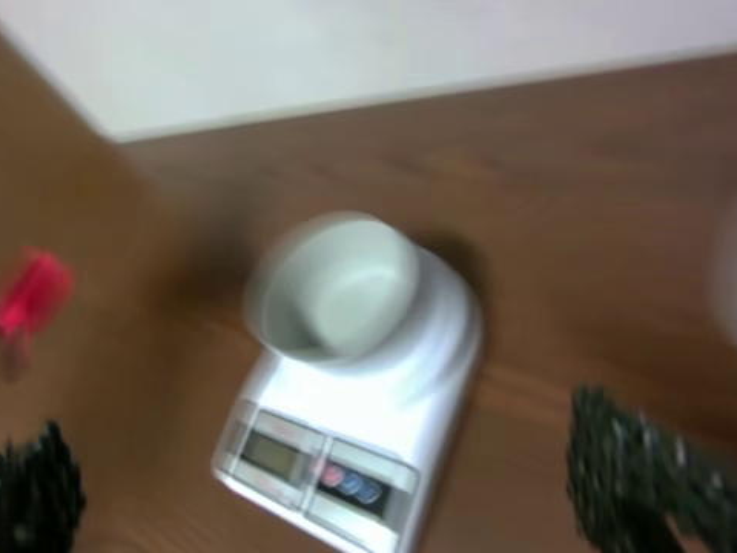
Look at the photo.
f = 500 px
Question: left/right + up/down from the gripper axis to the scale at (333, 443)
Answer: Go 0.8in to the right and 6.8in down.

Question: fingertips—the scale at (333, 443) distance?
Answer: About 10.1in from the scale at (333, 443).

